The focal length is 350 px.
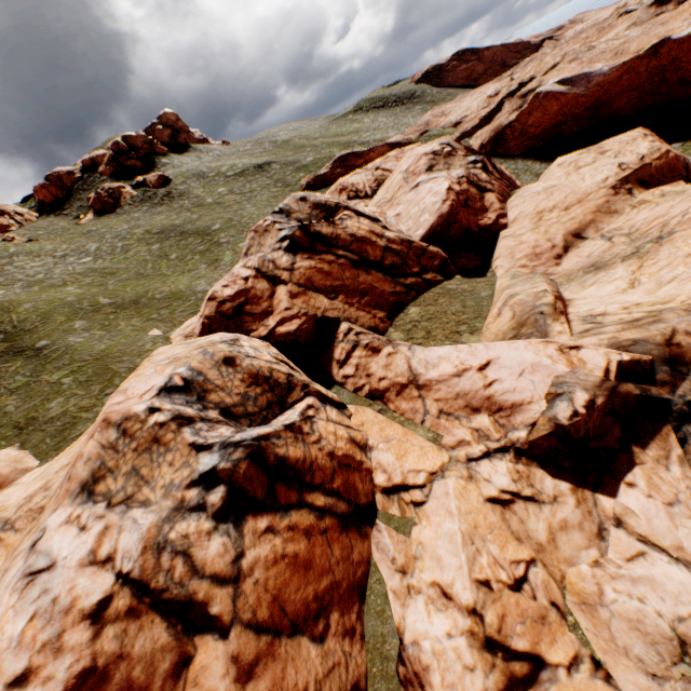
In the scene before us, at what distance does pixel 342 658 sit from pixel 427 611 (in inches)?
104

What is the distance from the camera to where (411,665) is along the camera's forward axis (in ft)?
31.1

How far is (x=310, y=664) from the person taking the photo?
8.79 meters

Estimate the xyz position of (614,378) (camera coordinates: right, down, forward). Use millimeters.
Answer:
(9923, 1213, 12727)

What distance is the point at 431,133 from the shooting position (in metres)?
51.1

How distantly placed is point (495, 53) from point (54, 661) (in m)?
97.5

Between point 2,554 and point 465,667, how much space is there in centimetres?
1485

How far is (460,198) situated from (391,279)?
889 centimetres

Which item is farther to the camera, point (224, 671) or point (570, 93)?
point (570, 93)

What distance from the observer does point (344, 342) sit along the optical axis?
19.2 meters

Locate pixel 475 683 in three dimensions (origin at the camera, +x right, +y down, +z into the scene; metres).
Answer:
(3.21, 8.34, 8.52)

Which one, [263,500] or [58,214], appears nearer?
[263,500]

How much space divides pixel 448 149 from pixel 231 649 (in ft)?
112

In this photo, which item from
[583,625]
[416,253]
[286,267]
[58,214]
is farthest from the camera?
[58,214]

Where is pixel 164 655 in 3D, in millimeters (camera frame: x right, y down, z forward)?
(-4069, 6984, 7773)

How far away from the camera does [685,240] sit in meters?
16.6

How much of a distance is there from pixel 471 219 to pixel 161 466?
24.9 m

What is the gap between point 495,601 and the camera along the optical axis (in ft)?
31.2

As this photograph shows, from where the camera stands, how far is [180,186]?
173ft

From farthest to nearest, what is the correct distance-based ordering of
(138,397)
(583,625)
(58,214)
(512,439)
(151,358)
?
1. (58,214)
2. (151,358)
3. (512,439)
4. (138,397)
5. (583,625)

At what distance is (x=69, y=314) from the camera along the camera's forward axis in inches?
1109

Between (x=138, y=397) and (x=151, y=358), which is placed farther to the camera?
(x=151, y=358)

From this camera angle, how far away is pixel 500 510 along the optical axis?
38.6 ft
